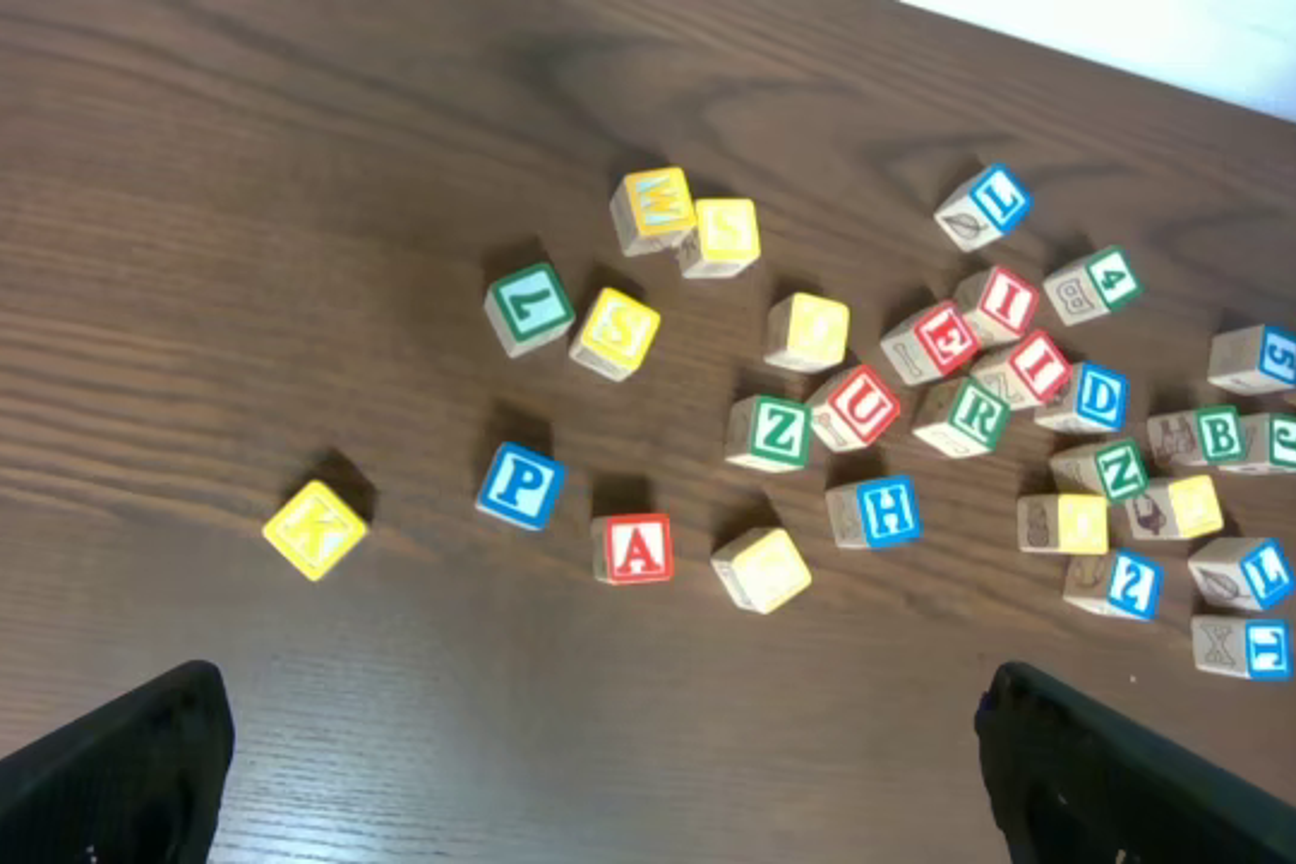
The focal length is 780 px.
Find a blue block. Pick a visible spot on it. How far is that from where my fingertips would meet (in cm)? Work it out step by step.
Where the fingertips would meet: at (590, 708), depth ≈ 9.5 cm
Blue block: at (522, 490), depth ≈ 33.8 cm
Forward = object depth - fingertip depth = 33.8 - 9.5 = 24.3 cm
Right of the fingertips ≈ -3.2 cm
Down from the fingertips ≈ -0.9 cm
Total distance = √(forward² + right² + down²) = √(24.3² + (-3.2)² + (-0.9)²) = 24.5 cm
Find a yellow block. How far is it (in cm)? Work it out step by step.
Location: (1194, 493)
Edges: (1188, 478), (1202, 534)
Size in the image = √((1202 - 1188)² + (534 - 478)²) = 58 px
Real size ≈ 3.1 cm
Distance = focal length × real size / size in the image = 780 × 3.1 / 58 = 41.7 cm
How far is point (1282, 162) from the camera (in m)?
0.51
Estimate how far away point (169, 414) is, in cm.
33.9
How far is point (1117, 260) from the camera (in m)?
0.43
